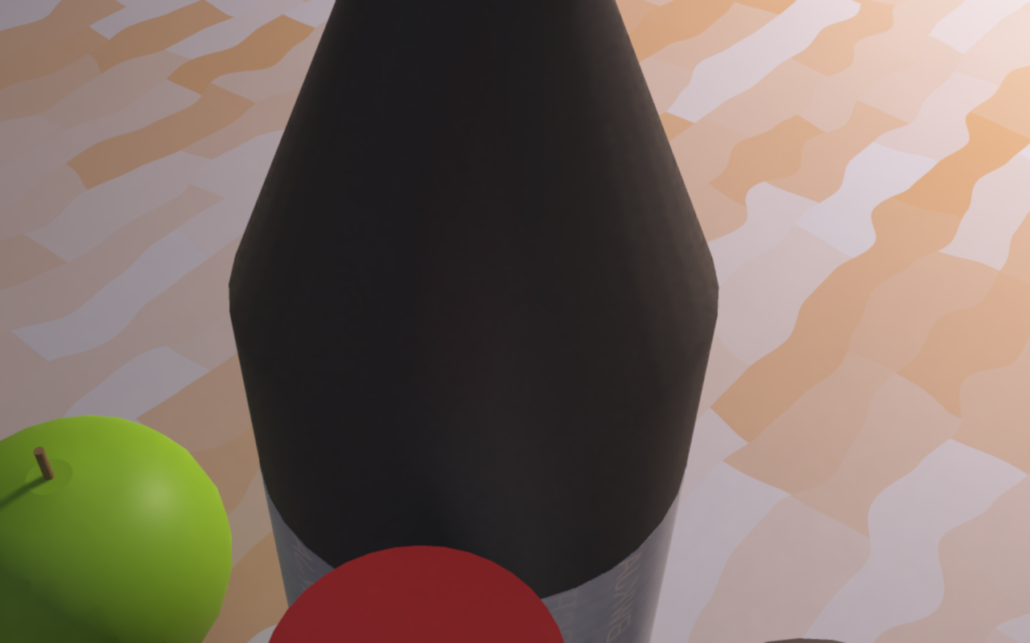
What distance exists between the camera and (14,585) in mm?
278

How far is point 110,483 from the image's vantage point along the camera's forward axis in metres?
0.293

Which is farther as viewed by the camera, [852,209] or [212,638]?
[852,209]

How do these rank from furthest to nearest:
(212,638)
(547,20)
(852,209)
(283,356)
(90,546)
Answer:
(852,209)
(212,638)
(90,546)
(283,356)
(547,20)

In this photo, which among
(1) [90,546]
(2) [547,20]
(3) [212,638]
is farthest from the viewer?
(3) [212,638]

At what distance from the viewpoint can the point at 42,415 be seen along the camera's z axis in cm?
40.1

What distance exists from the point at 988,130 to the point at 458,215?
1.519 feet

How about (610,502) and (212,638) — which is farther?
(212,638)

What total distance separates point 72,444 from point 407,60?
0.664 ft

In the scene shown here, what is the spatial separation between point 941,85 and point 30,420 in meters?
0.435

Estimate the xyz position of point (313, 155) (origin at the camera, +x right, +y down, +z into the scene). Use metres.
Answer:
(-0.026, -0.022, 0.150)

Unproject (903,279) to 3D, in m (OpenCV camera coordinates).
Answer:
(0.155, -0.017, 0.463)

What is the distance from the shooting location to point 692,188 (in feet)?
1.646

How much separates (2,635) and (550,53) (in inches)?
8.61

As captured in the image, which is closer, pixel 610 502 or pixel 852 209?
pixel 610 502

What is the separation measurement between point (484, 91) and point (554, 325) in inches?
1.25

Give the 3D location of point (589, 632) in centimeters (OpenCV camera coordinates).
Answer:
(1.3, 5.2, 19.6)

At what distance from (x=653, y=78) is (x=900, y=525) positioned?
0.268 meters

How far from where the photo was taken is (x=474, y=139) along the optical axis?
139 mm

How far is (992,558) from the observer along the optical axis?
0.369 metres

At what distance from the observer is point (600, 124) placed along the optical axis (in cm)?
14.5

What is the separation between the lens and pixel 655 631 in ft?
1.139

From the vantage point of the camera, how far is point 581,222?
0.482ft
